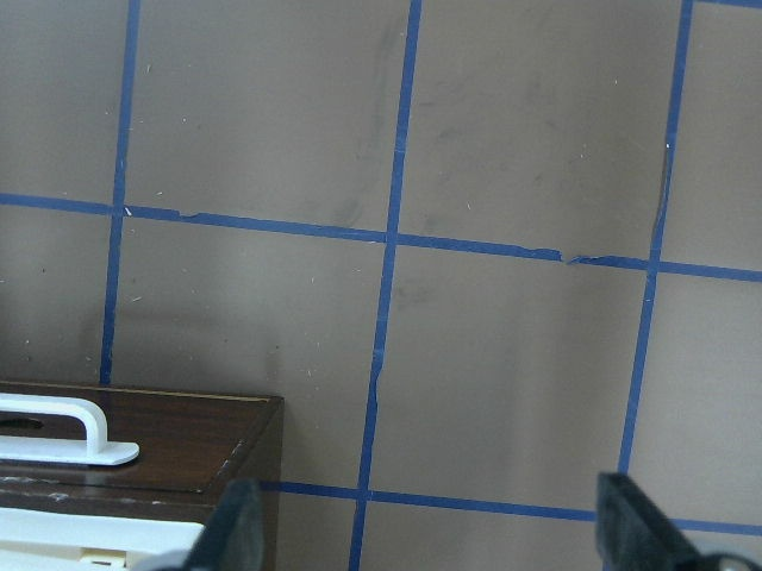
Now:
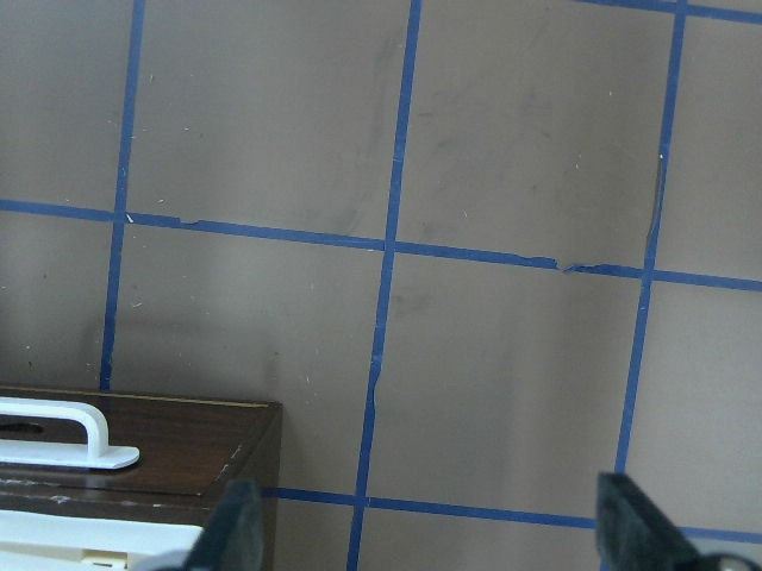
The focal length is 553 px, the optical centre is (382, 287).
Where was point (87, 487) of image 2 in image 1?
[86, 484]
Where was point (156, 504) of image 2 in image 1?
[156, 502]
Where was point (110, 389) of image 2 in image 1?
[109, 384]
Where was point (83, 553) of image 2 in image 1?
[82, 552]
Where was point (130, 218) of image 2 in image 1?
[128, 211]
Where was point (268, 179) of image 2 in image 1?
[268, 170]
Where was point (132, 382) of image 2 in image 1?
[133, 376]
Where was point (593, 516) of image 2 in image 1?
[594, 511]
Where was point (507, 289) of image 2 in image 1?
[511, 281]
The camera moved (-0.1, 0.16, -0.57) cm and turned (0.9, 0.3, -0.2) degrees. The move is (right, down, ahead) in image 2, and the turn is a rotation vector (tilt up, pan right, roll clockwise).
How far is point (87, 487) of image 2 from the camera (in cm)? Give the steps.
Match in image 1: (86, 484)
Lens distortion: small
With the camera's turn undone = (86, 484) rotated by (-0.9, -0.3, 0.2) degrees = (80, 493)
Shift in x = 80 − 87 = -7 px, too small to triangulate
Depth by eye ≈ 31.4 cm
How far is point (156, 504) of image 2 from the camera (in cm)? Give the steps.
Match in image 1: (156, 502)
Lens distortion: small
With the camera's turn undone = (156, 502) rotated by (-0.9, -0.3, 0.2) degrees = (150, 512)
Shift in y = 512 − 504 = 8 px, too small to triangulate
Depth by eye ≈ 29.9 cm
